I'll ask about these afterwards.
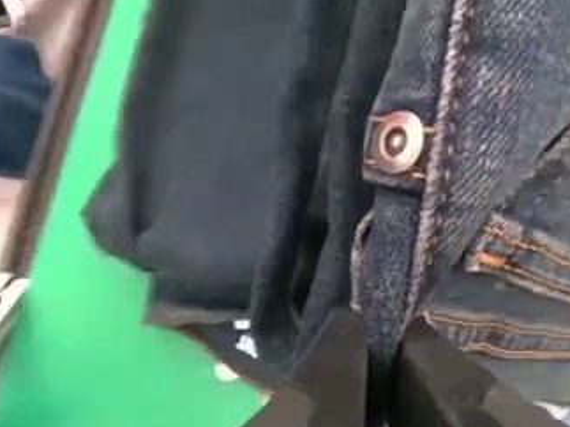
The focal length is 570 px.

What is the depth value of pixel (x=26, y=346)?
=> 0.367 m
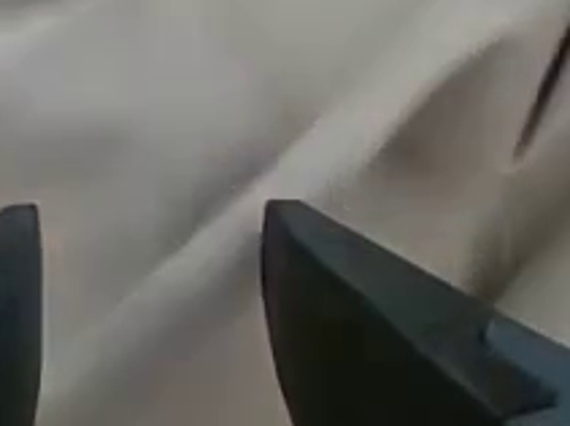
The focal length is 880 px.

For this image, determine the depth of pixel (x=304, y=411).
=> 0.098 m
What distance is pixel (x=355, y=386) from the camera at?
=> 0.085 m
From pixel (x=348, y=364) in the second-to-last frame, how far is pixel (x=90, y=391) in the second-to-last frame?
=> 0.325 m
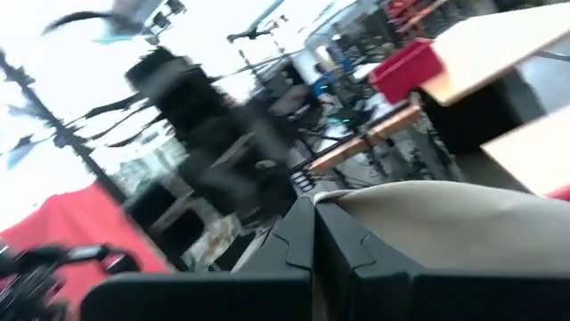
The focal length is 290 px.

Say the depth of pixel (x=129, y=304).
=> 0.035 m
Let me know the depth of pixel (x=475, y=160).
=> 2.087 m
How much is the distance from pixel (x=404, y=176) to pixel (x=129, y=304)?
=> 2.522 m
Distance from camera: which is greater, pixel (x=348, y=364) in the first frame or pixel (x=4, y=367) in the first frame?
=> pixel (x=4, y=367) in the first frame
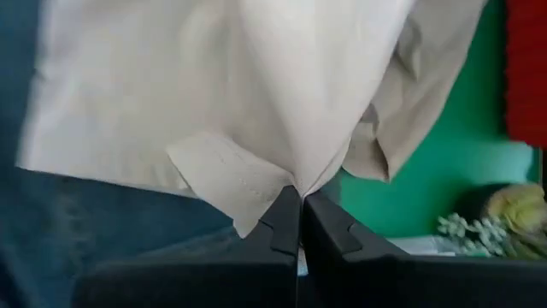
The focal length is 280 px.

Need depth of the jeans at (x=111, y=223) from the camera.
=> 0.258 m
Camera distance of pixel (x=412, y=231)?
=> 0.391 m
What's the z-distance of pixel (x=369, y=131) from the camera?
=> 0.336 m
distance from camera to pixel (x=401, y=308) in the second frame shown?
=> 0.082 m
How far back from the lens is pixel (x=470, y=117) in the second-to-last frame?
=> 2.008 m
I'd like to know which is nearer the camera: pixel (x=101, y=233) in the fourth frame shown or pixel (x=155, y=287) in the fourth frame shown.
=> pixel (x=155, y=287) in the fourth frame shown
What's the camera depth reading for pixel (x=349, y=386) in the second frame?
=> 0.086 m
